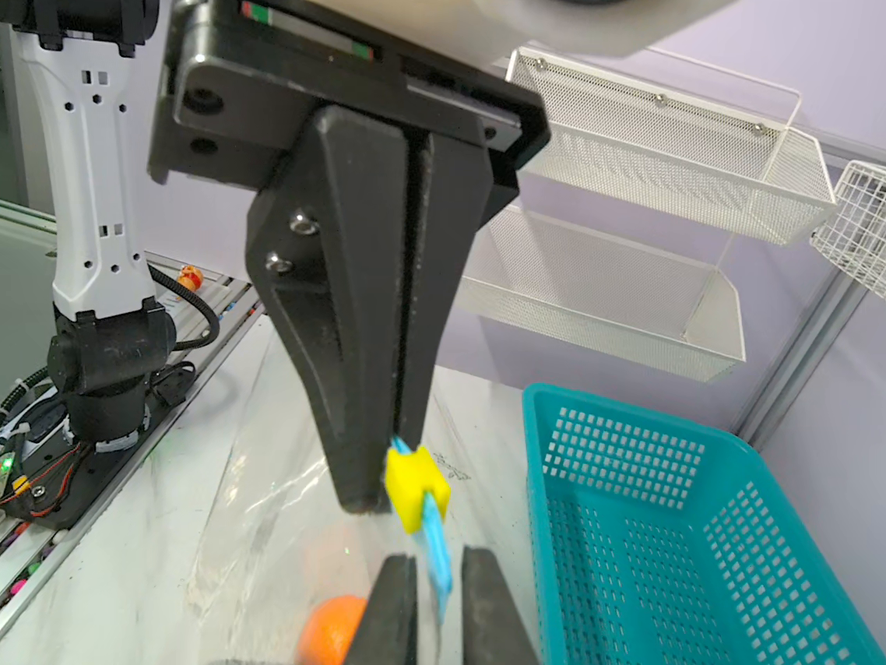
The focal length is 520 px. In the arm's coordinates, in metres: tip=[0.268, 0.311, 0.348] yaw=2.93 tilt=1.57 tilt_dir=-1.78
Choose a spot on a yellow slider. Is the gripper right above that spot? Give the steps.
Yellow slider: pixel (416, 478)
Where the gripper would land: (428, 577)
Gap right in the picture ~ -0.005 m
Gap up in the picture ~ 0.012 m
Picture right, in the arm's axes = (cos(yaw), sin(yaw)) = (cos(2.93), sin(2.93)) = (-0.978, 0.210)
Picture up, in the arm's axes = (-sin(yaw), cos(yaw)) = (-0.210, -0.978)
Move = gap right * picture right + gap up * picture up = -0.005 * (-0.978, 0.210) + 0.012 * (-0.210, -0.978) = (0.002, -0.013) m
Goal = tip + move = (0.268, 0.311) + (0.002, -0.013) = (0.270, 0.298) m
Distance to move = sqrt(0.002**2 + (-0.013)**2) = 0.013 m
Lined up (within 0.02 m)? 0.013 < 0.02, so yes
